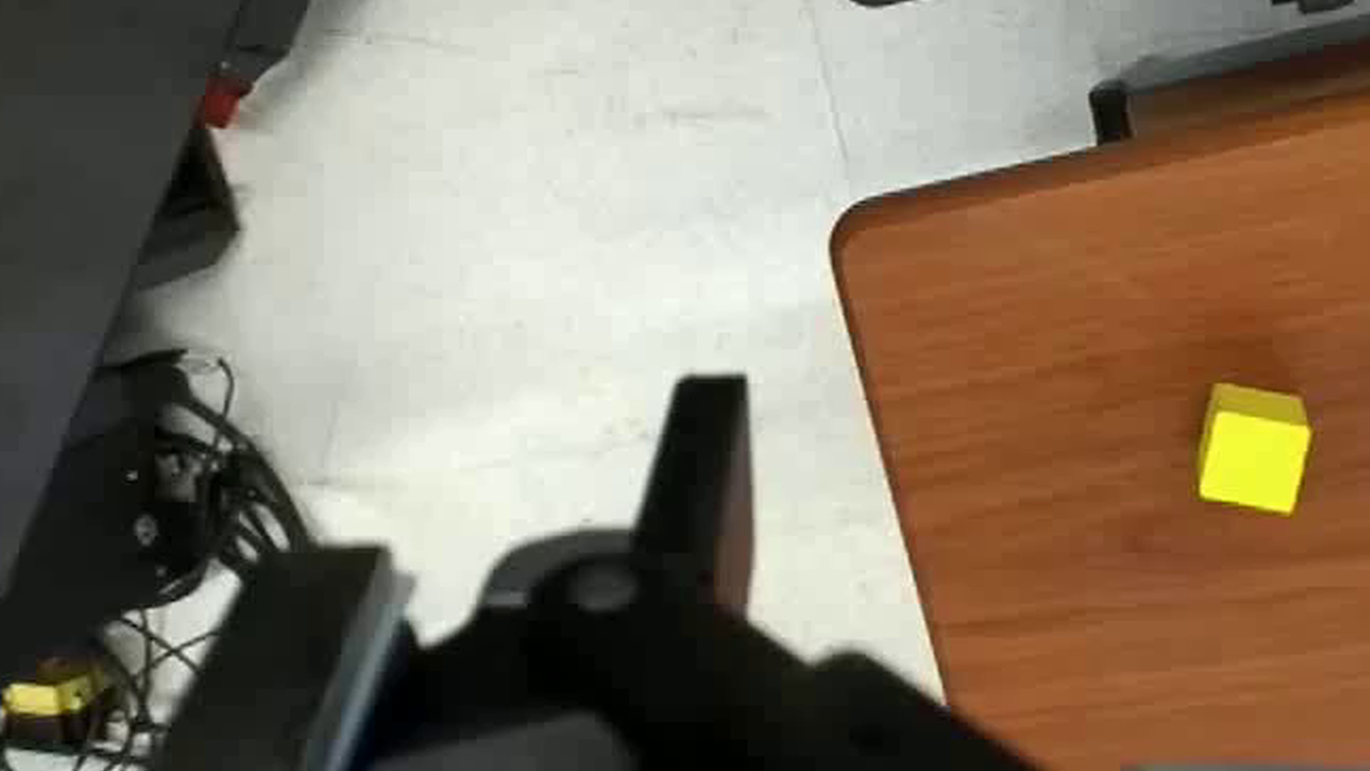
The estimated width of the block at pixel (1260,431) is 3.3 cm.
